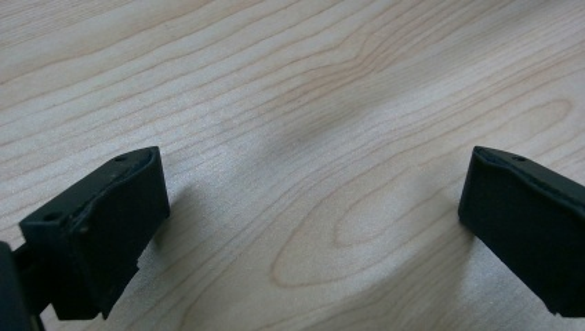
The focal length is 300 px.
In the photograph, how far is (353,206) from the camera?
112mm

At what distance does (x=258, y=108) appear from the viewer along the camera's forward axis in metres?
0.126

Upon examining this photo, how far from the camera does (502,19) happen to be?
0.146 meters

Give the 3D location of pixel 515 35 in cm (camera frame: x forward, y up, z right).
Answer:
(14.3, 6.3, 10.7)

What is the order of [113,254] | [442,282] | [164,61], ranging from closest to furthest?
[113,254]
[442,282]
[164,61]

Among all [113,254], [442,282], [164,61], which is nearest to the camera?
[113,254]

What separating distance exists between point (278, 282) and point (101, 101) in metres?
0.103

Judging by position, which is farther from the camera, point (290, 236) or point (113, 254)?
point (290, 236)

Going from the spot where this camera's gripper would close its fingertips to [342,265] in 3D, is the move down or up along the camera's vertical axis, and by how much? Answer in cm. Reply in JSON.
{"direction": "down", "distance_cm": 3.3}

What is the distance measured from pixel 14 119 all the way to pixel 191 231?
8.9 centimetres

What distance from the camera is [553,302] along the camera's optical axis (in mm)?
65

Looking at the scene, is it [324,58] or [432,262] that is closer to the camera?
[432,262]

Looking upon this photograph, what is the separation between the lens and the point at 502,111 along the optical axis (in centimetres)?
12.8

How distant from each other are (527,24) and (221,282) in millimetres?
182

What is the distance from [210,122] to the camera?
0.123m

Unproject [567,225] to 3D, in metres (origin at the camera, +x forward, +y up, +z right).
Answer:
(0.060, -0.012, 0.056)

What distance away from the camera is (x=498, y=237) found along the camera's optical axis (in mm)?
79

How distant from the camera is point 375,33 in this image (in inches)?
5.55

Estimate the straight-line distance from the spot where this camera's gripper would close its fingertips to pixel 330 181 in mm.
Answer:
7

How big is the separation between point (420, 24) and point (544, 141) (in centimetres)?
7.5

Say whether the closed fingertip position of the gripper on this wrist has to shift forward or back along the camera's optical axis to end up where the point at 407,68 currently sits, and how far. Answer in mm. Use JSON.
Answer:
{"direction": "forward", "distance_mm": 23}

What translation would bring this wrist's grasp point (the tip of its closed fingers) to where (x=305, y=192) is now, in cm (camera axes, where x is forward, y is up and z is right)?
(0.2, -0.8, -0.5)

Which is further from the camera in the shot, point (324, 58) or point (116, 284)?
point (324, 58)

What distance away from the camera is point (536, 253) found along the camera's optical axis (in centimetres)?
6.8

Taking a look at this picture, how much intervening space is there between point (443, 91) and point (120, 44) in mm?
146

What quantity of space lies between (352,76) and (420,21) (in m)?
0.048

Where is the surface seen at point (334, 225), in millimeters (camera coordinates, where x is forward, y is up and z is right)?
(110, -22, 15)
